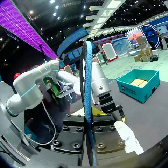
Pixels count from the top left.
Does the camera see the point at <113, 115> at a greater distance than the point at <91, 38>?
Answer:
No.
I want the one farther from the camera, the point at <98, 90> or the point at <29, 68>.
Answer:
The point at <29, 68>.
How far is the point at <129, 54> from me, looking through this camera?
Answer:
About 5.78 m.
